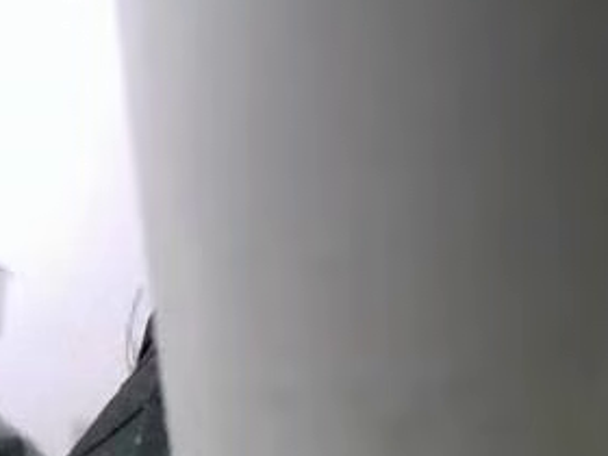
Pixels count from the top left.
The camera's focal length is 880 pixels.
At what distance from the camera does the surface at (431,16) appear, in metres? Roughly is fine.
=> about 0.04 m
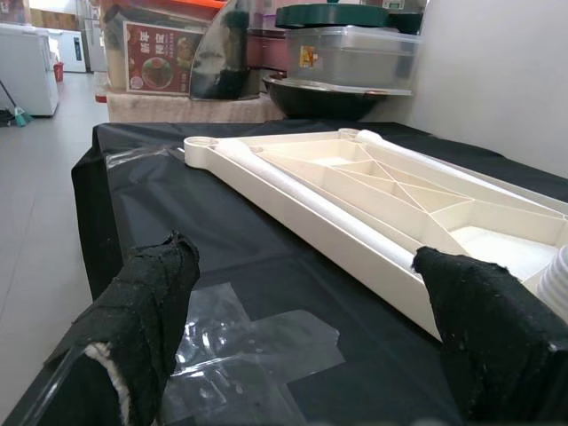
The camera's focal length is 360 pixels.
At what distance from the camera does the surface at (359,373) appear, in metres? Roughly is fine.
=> about 0.23 m
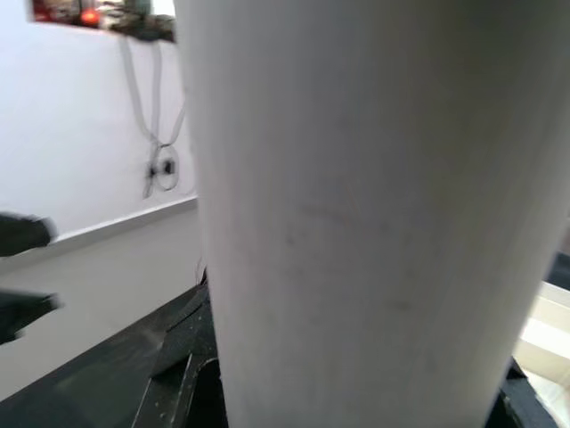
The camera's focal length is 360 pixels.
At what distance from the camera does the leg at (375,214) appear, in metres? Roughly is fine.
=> about 0.05 m
